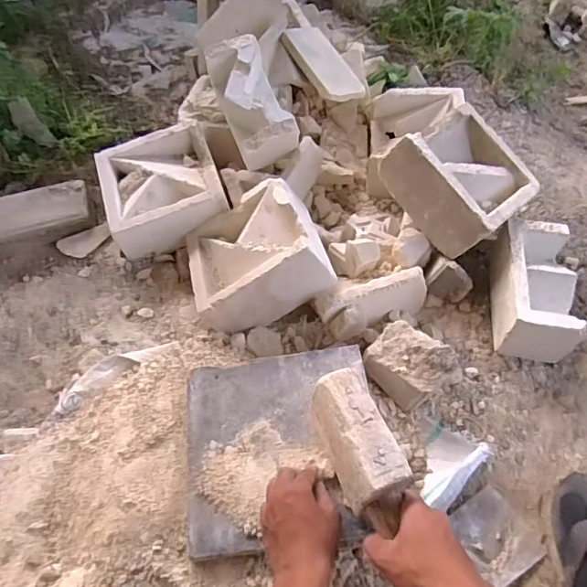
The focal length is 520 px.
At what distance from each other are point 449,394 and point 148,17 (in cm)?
134.1

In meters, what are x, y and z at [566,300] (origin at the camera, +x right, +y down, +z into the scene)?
(0.414, 0.010, 0.789)

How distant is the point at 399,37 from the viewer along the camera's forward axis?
4.237ft

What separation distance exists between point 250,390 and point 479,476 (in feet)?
1.078

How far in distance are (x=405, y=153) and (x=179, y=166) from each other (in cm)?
40.7

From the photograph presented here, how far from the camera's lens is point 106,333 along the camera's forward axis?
838 millimetres

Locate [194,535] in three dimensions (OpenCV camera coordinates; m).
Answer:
(-0.114, 0.278, 0.598)

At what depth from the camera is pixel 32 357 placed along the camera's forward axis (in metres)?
0.835

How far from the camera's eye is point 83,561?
594 millimetres

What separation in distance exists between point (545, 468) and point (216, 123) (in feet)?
2.623

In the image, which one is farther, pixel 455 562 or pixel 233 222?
pixel 233 222

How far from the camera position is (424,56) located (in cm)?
124.2

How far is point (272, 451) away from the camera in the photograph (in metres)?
0.656

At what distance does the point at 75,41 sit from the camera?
1.397 m

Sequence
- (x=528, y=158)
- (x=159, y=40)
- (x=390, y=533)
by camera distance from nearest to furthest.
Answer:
(x=390, y=533)
(x=528, y=158)
(x=159, y=40)

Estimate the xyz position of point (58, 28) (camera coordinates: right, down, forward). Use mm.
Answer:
(-652, -733, 1440)

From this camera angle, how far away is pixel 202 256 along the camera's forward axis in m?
0.875

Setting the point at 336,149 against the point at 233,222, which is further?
the point at 336,149

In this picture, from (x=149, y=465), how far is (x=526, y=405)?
537 mm

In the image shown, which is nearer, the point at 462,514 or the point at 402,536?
the point at 402,536

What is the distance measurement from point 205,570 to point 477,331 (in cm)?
53.6

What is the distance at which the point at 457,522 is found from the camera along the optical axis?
2.175 feet

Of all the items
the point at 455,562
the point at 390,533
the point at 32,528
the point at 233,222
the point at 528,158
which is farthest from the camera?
the point at 528,158
